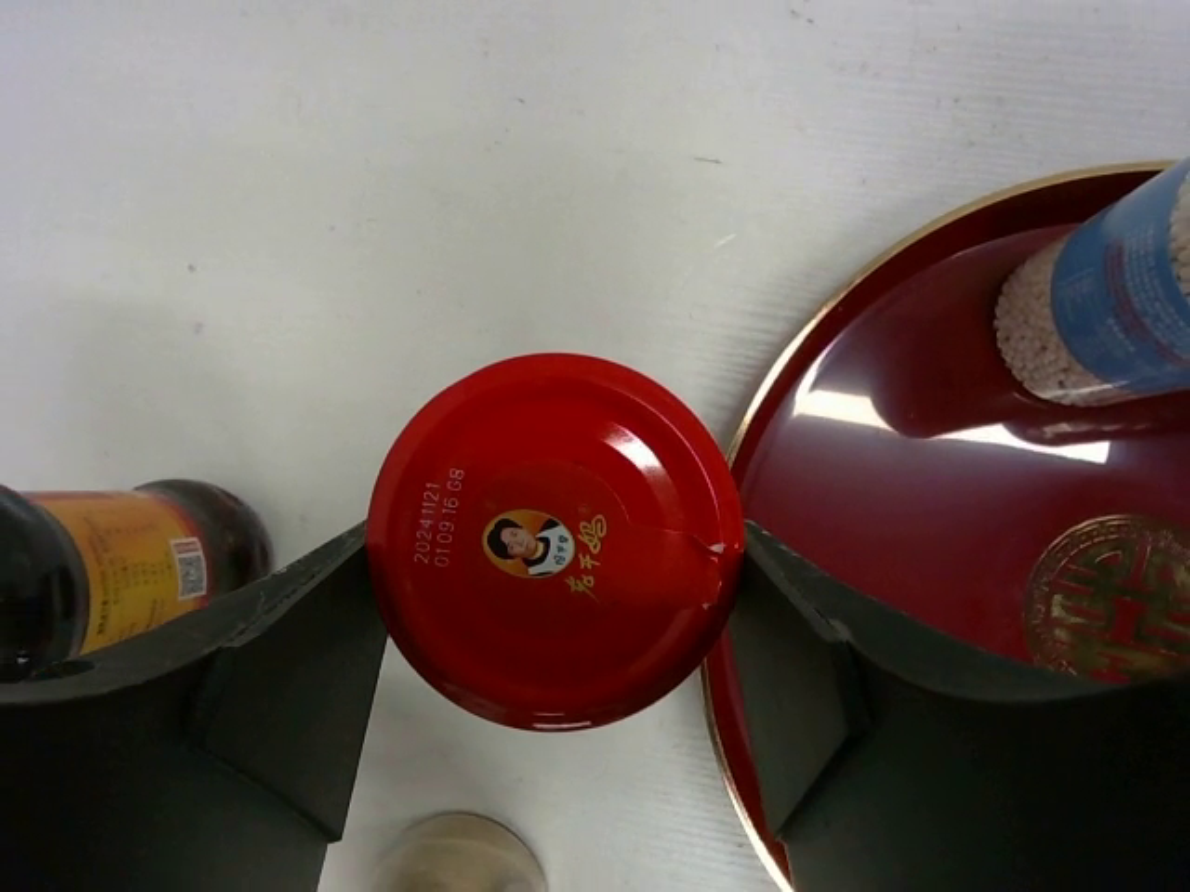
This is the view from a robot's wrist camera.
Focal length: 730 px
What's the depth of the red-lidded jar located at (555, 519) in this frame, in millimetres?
124 mm, roughly.
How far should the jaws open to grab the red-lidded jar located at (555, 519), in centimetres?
Around 6.5 cm, I'd say.
